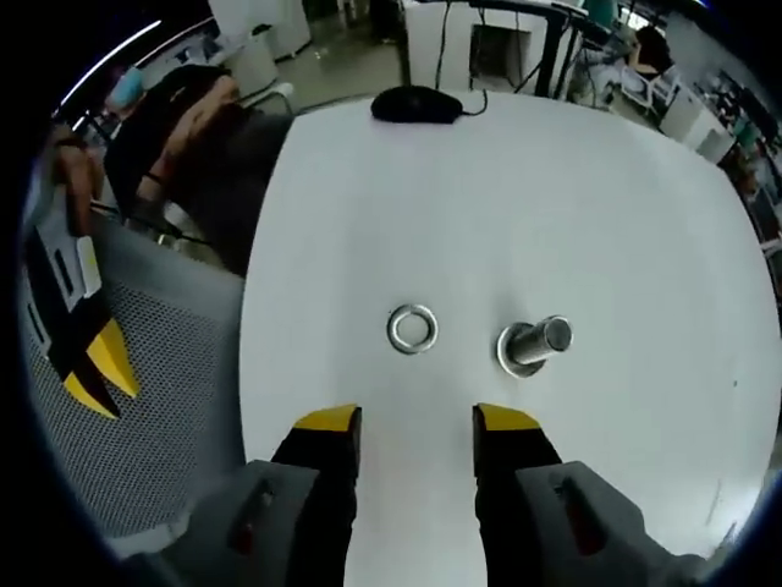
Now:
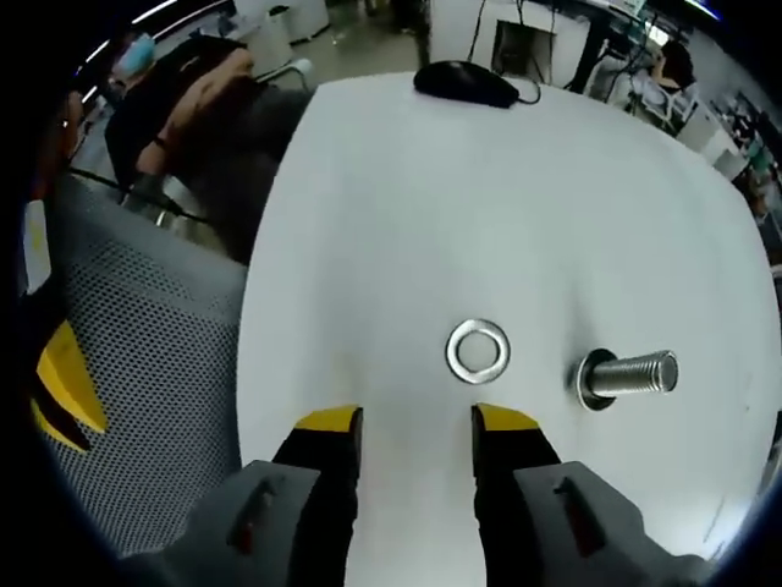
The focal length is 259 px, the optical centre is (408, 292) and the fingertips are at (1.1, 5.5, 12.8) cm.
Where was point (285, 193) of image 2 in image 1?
[271, 216]
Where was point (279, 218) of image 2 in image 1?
[269, 236]
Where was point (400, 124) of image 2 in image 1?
[357, 150]
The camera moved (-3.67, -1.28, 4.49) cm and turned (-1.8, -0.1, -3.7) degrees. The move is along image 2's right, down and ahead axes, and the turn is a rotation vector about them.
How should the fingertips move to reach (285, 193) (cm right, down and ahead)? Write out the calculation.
Same point in image 1: (271, 216)
Lens distortion: too large to triangulate
Estimated depth ≈ 18.0 cm
Right of the camera ≈ -9.9 cm
Down from the camera ≈ -7.9 cm
Offset = (right, down, depth) - fingertips = (-9.9, -7.9, 18.0) - (1.1, 5.5, 12.8) = (-11.0, -13.4, 5.2) cm
Between the fingers? no
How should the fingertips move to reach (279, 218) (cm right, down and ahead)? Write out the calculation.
Same point in image 1: (269, 236)
Lens distortion: too large to triangulate
Estimated depth ≈ 17.3 cm
Right of the camera ≈ -9.8 cm
Down from the camera ≈ -5.6 cm
Offset = (right, down, depth) - fingertips = (-9.8, -5.6, 17.3) - (1.1, 5.5, 12.8) = (-10.9, -11.1, 4.5) cm
Between the fingers? no
